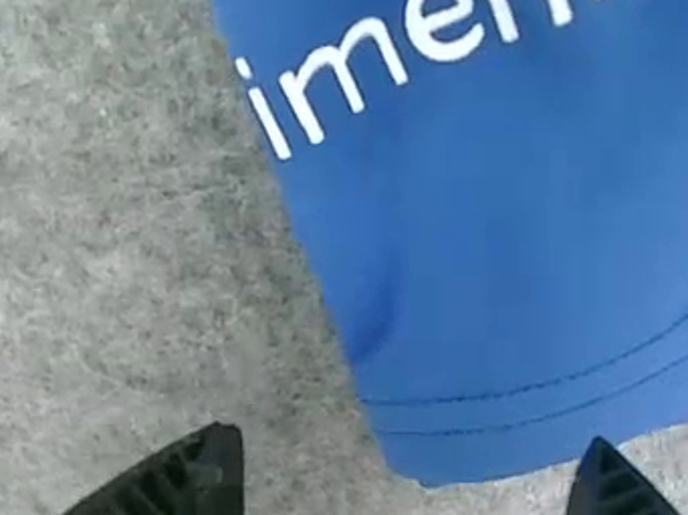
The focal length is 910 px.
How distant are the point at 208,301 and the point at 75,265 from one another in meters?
0.03

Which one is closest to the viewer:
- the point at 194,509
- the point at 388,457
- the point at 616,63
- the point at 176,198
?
the point at 194,509

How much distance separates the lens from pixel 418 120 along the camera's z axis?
15.5cm

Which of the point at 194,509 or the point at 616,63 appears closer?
the point at 194,509

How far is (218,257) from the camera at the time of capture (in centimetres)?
21.7

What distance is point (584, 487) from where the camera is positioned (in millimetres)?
121

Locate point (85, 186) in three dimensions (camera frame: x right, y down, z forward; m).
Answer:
(-0.060, -0.016, 0.210)

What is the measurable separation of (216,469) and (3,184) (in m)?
0.12

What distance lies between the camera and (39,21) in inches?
7.76

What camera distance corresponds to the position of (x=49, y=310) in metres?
0.22

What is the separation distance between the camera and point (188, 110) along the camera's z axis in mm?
204

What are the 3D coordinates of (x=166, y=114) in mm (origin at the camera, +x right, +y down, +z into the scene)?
(-40, -32, 205)

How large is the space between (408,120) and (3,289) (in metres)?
0.12

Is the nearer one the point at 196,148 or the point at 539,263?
the point at 539,263

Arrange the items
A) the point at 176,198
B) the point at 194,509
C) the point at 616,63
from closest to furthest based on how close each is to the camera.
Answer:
the point at 194,509 → the point at 616,63 → the point at 176,198

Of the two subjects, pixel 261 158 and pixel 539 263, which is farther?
pixel 261 158

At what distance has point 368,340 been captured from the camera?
0.581ft

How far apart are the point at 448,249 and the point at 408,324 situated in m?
0.02

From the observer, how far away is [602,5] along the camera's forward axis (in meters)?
0.15

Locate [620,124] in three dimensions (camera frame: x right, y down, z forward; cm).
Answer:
(4.5, -2.2, 15.4)

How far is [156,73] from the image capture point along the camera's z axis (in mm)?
201
